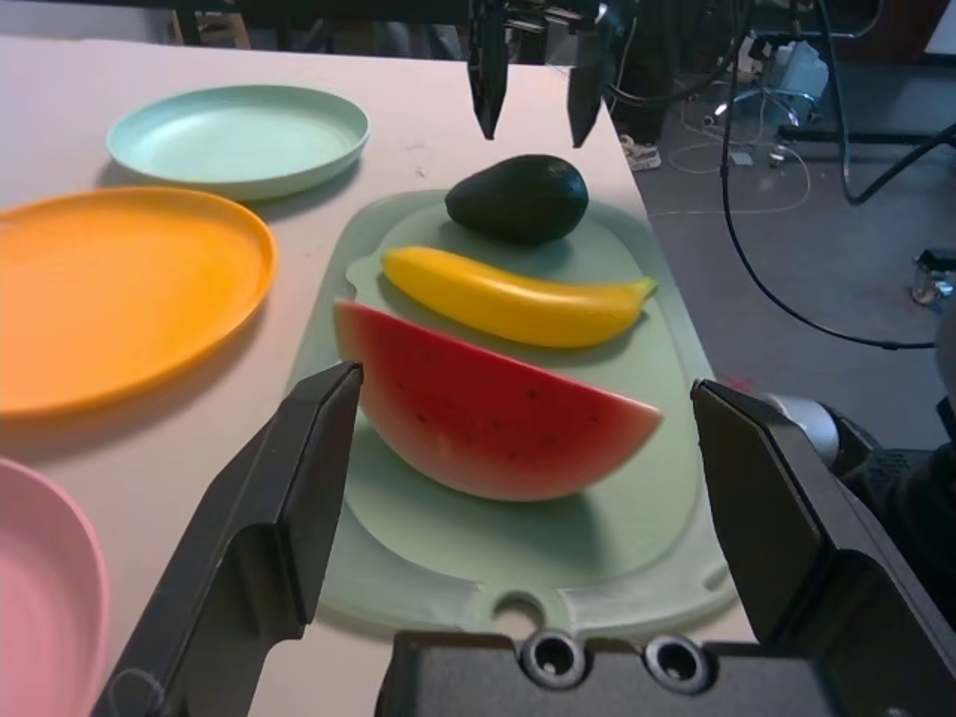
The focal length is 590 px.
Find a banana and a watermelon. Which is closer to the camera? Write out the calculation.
Banana: pixel (535, 312), depth ≈ 31.7 cm
Watermelon: pixel (502, 429), depth ≈ 22.2 cm
Compare the depths: 22.2 < 31.7
Answer: watermelon
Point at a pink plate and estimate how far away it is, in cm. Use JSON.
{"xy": [54, 586], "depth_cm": 20.6}
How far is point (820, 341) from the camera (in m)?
1.582
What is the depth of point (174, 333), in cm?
31.2
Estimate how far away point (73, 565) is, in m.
0.204
